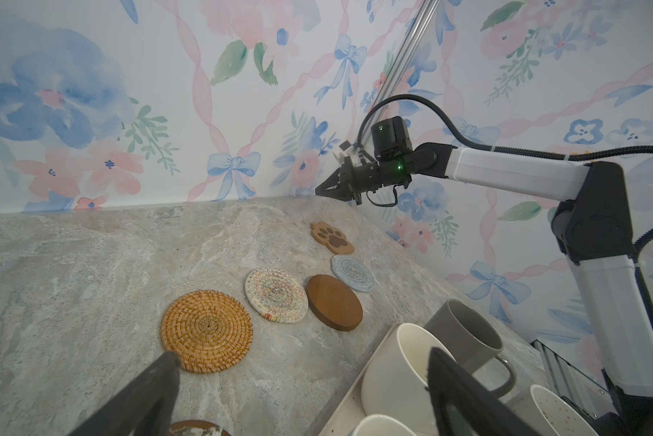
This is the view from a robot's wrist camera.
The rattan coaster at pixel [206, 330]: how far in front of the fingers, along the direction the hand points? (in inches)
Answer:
approximately 5.8 in
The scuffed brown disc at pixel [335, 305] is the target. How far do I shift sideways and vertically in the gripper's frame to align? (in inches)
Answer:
right by 2.6 in, down by 8.4 in
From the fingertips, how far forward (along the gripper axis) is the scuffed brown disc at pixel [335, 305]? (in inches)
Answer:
approximately 9.9 in
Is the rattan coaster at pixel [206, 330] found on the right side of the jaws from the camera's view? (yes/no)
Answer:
no
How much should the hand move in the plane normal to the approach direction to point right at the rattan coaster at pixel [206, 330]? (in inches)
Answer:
left by 4.2 in, down by 5.9 in
